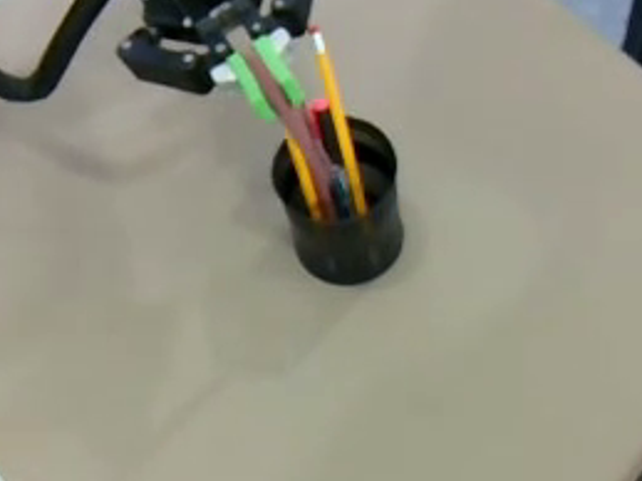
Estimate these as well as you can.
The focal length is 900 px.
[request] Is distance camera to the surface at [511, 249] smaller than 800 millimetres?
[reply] Yes
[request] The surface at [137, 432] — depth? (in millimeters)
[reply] 626 millimetres
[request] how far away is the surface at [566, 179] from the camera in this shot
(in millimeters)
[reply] 677 millimetres
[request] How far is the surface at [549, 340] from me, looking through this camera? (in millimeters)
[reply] 619 millimetres
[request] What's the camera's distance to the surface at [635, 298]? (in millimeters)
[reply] 626 millimetres
